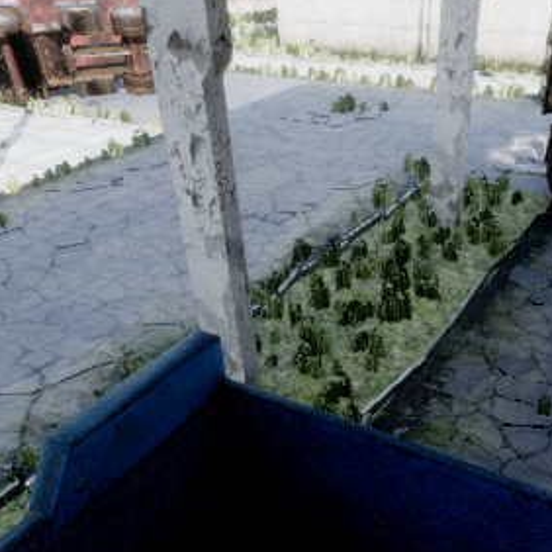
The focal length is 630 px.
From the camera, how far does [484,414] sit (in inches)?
304

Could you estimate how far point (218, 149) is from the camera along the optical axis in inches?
260

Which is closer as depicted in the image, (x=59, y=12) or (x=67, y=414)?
(x=67, y=414)

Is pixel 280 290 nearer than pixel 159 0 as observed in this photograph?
No

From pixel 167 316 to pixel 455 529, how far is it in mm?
7973

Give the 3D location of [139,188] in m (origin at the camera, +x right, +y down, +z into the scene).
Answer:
(-3.23, -1.97, 16.40)

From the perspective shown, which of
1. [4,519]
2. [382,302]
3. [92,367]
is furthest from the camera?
[382,302]

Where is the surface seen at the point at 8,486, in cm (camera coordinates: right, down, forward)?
(-301, 243, 718)

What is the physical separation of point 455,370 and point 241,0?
136 feet

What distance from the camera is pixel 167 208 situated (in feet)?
49.5

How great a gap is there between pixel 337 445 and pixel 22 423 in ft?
20.6

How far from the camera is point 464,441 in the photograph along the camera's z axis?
24.0 ft

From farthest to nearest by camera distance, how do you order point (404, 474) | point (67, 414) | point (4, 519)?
point (67, 414), point (4, 519), point (404, 474)

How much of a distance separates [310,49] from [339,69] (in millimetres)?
4729

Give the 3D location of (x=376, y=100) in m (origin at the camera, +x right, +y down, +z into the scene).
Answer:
(3.66, -5.92, 23.02)

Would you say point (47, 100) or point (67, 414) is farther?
point (47, 100)

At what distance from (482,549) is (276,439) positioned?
1.35 metres

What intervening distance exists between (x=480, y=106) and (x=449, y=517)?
20.7 meters

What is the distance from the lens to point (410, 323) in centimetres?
984

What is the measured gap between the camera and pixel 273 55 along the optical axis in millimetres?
31600

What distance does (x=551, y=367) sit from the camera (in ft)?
27.8

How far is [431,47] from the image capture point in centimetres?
2875

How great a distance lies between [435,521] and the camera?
10.5 feet
